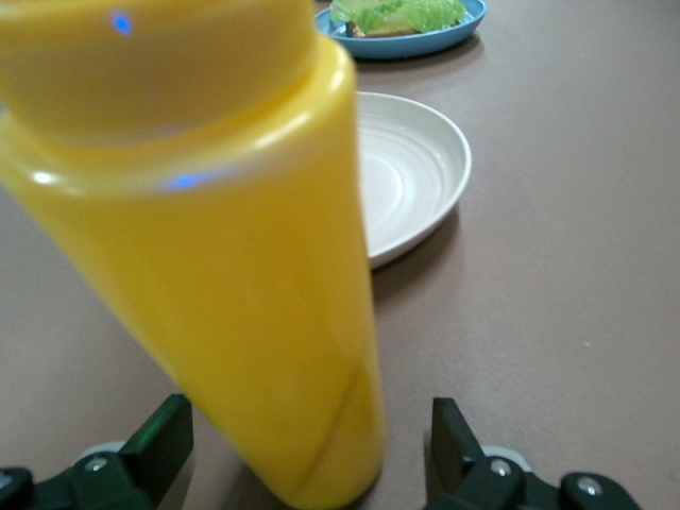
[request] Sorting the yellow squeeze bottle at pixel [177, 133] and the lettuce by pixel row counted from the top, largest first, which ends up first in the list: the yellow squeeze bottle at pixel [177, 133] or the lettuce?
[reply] The yellow squeeze bottle
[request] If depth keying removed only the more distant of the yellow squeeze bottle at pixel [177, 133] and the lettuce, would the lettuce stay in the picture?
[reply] No
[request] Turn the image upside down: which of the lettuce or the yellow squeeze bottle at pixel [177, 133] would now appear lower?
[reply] The lettuce
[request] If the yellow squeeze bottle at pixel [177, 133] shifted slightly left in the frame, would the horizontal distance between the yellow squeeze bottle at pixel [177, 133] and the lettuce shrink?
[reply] No
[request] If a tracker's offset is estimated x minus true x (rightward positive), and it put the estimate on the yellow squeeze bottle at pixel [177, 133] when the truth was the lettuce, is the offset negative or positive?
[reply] Negative
